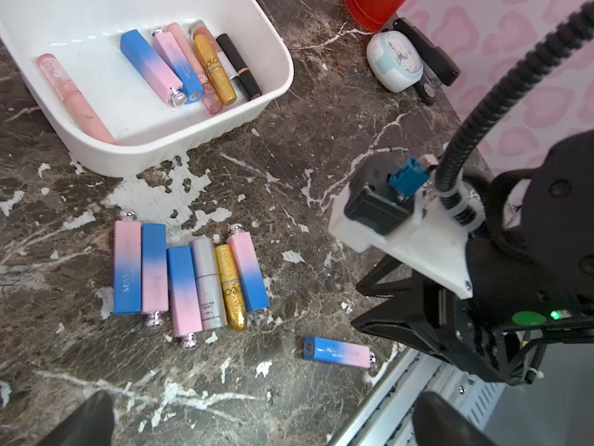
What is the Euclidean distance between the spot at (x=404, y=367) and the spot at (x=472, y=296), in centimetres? About 21.0 centimetres
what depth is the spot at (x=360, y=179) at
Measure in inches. About 7.5 inches
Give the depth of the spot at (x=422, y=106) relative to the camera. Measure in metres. About 0.611 metres
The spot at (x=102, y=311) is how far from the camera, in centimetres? About 23.6 centimetres
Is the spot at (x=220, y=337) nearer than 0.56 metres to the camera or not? Yes
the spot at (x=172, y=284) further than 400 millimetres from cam No
